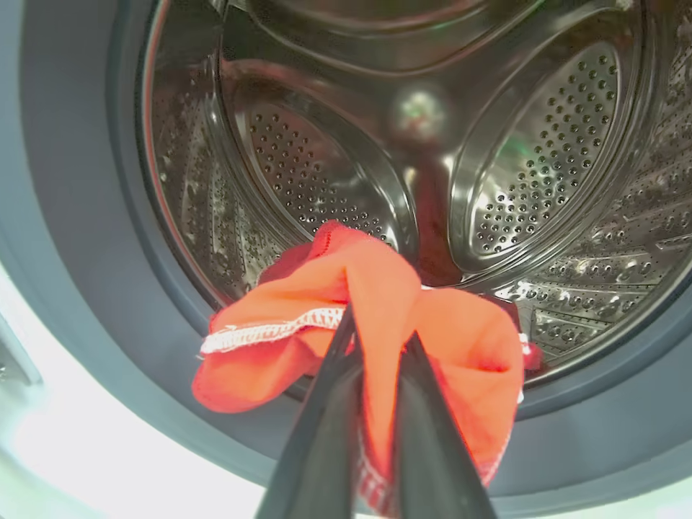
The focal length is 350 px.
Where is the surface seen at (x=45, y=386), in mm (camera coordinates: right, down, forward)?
(-179, 75, 211)

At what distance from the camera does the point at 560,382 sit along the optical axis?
19.2 centimetres

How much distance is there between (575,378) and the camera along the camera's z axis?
0.186m

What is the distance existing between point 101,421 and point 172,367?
7.6 cm

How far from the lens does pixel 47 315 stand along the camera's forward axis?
0.166 meters

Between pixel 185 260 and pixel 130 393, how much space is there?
0.314 feet

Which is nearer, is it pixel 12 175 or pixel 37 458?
pixel 12 175

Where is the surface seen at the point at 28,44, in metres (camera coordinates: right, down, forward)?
(-0.109, -0.074, 0.125)

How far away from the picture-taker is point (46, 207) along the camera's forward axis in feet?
0.490

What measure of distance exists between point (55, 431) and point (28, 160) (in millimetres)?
179

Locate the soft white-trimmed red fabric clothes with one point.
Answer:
(467, 347)

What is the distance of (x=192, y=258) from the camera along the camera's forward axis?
25.8 cm

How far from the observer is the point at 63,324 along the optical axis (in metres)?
0.168

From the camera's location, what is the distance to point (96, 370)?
176 mm

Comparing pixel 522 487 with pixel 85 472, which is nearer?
pixel 522 487

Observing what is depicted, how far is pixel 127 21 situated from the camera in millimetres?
177

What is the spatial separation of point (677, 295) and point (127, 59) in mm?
301

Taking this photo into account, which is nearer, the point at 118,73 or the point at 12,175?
the point at 12,175
